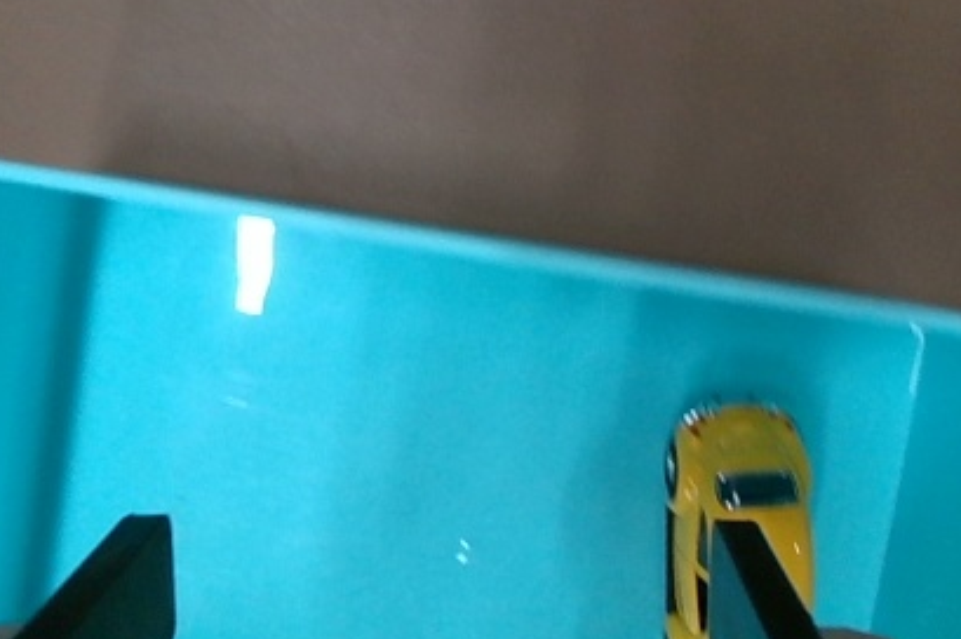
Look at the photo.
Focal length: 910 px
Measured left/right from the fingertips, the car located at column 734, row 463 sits 81 mm right.
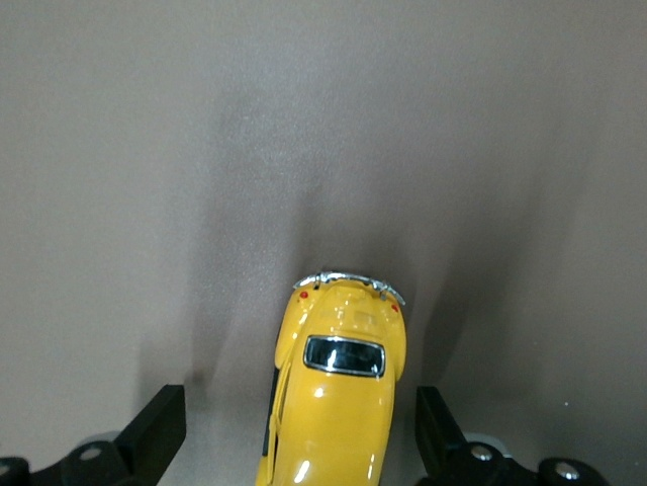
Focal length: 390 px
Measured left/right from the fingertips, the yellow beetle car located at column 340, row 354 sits 15 mm right.
